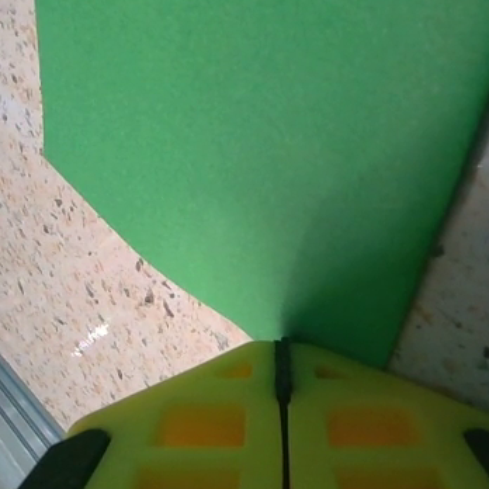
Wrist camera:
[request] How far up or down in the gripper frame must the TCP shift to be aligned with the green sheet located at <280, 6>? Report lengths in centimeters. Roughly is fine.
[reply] up: 6
